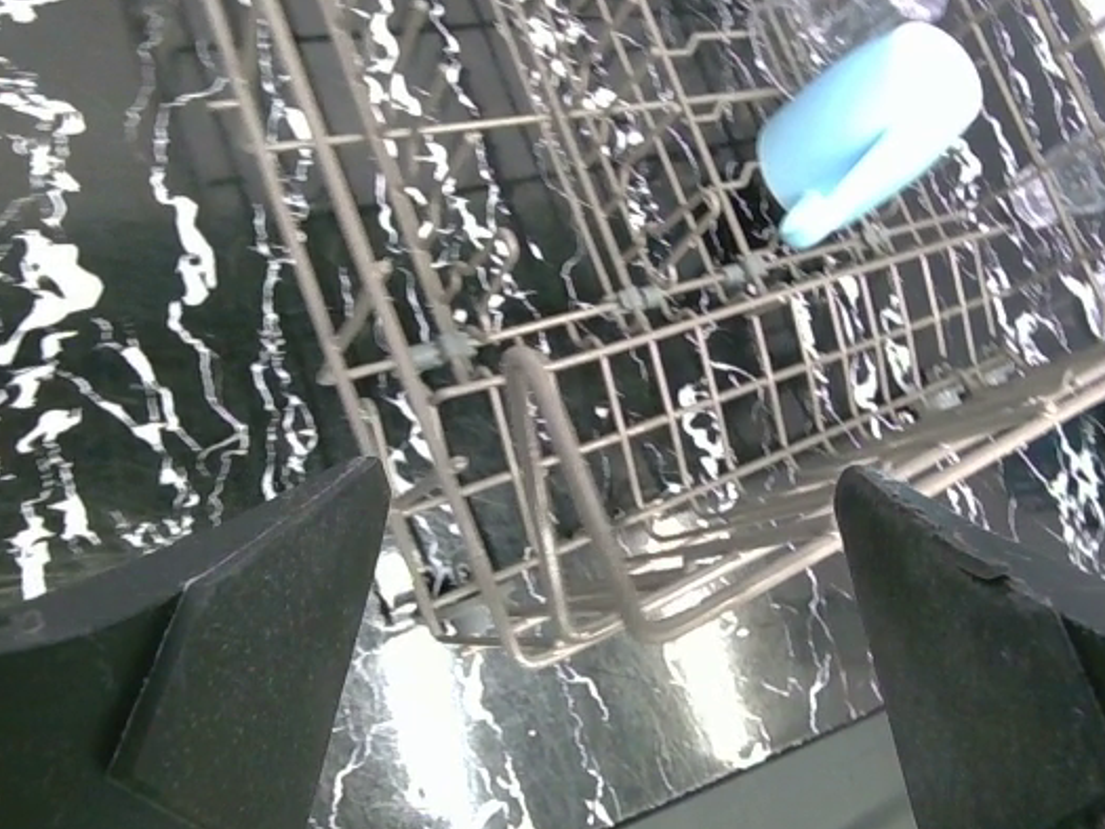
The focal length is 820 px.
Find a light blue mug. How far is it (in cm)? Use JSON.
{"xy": [887, 110], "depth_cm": 41.4}
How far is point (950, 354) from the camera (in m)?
0.577
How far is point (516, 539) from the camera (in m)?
0.405
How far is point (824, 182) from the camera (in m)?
0.459
